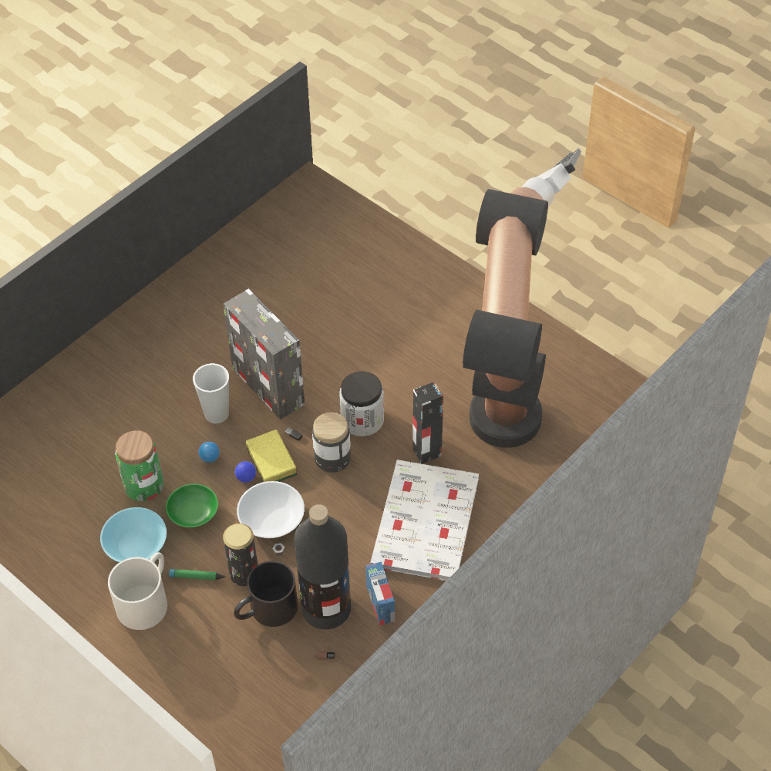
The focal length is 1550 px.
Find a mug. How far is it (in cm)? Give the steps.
Location: (270, 594)
Endpoints: (262, 624), (276, 561)
Span in pixels = sqrt((276 - 262)^2 + (624 - 561)^2) = 65 px
True span: about 11.2 cm
Depth = focal length * true span / span in pixels = 1550 * 11.2 / 65 = 267.1 cm
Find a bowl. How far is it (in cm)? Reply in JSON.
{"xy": [271, 509], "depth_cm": 288.4}
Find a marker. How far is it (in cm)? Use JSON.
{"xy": [195, 574], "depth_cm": 278.9}
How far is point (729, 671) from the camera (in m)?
3.396
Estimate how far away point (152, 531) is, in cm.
285.2
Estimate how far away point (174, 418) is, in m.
3.020
